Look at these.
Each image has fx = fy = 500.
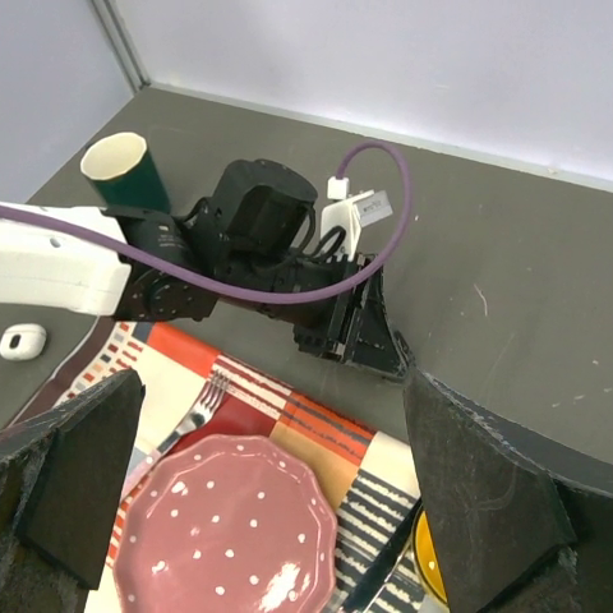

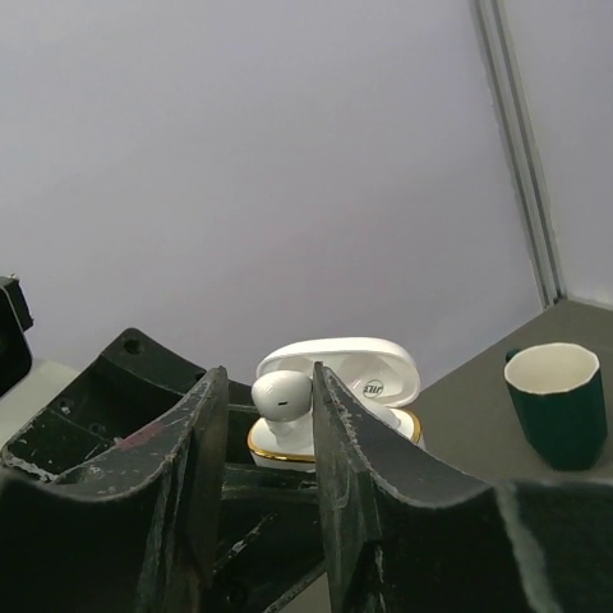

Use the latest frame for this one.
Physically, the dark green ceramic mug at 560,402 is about 13.0 centimetres in length.
